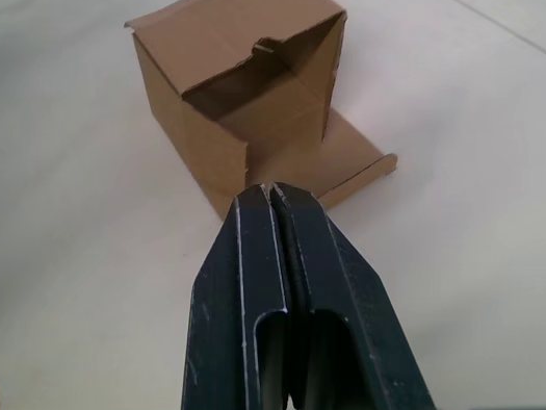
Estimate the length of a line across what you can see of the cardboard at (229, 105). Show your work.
Actual size ~ 11.4 cm
Edge pixels: (164, 129), (336, 68)
Size in the image = sqrt((336 - 164)**2 + (129 - 68)**2) = 182 px
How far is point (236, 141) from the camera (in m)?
0.20
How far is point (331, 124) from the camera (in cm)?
26.2
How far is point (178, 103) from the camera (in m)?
0.22
